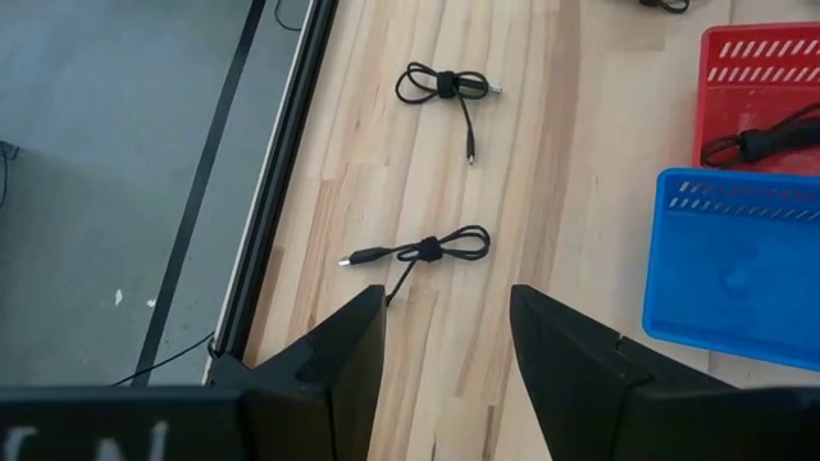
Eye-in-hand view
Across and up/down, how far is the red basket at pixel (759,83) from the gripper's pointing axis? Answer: 257 mm to the right, 57 mm up.
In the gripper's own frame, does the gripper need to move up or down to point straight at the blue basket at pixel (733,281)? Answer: Down.
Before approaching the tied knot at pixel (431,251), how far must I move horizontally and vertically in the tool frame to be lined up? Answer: 4 mm to the right, 82 mm down.
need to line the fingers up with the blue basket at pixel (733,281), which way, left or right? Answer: Right.
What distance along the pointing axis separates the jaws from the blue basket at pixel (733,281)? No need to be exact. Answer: 175 mm.
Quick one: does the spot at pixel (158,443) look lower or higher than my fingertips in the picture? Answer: Lower.
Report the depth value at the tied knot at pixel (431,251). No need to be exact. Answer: 363 mm.
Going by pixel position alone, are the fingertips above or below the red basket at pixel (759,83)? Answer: Below.
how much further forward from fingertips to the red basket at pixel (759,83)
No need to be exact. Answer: 244 mm.
